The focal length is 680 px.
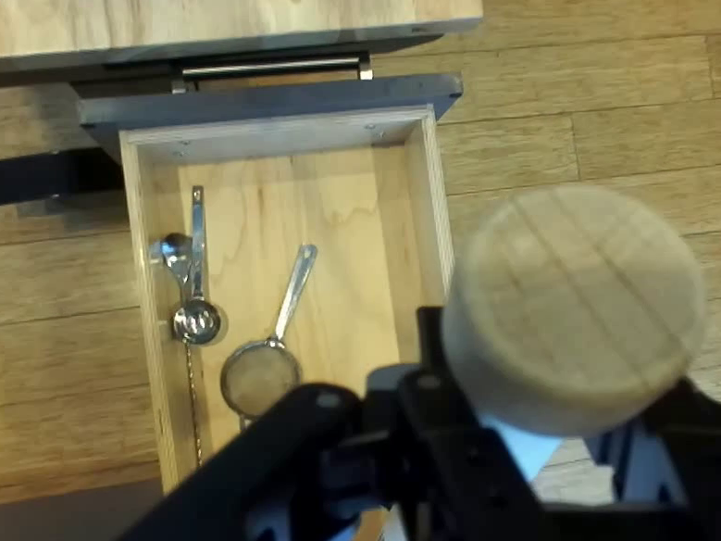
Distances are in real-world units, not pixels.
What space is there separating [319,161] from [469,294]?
1.896ft

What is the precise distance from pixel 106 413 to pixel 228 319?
66.3cm

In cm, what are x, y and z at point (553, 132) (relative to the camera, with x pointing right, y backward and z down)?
(39.2, -137.7, -28.1)

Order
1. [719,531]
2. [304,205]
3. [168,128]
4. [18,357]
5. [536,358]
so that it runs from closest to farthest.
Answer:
[719,531] → [536,358] → [168,128] → [304,205] → [18,357]

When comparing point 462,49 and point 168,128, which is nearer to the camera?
point 168,128

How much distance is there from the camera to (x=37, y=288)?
1.192m

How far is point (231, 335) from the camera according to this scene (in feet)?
2.156

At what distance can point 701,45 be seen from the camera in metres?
1.433

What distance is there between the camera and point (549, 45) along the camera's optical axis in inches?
54.40

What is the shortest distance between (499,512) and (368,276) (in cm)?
59.5

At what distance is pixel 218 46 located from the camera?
0.535 m

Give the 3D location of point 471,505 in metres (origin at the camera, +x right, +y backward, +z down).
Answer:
(0.014, -0.087, 0.030)

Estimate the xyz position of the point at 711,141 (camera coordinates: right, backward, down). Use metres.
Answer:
(0.746, -1.431, -0.275)

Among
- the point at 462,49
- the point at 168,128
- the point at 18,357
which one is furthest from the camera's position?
the point at 462,49

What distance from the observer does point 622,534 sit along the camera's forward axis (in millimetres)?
91

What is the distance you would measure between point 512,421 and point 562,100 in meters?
1.372

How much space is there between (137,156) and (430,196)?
252 mm

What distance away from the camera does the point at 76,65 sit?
0.538m

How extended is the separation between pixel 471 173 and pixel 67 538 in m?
0.933

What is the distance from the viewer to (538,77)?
137.7cm

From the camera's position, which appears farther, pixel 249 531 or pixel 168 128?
pixel 168 128

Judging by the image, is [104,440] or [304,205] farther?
[104,440]

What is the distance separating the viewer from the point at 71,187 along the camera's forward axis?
3.682ft
